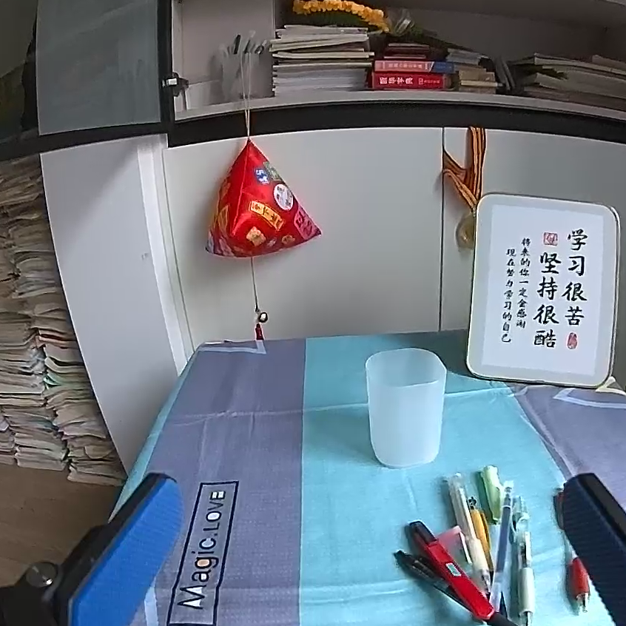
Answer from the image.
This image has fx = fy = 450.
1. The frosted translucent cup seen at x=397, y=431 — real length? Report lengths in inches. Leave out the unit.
4.5
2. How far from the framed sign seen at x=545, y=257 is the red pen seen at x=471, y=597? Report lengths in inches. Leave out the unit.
16.5
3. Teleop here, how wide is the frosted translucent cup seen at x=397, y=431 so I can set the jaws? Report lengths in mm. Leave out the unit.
67
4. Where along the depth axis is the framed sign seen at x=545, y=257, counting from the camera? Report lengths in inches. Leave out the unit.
21.2
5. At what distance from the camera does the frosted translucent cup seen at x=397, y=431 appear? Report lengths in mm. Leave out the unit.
409
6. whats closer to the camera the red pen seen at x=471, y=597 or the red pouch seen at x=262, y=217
red pen
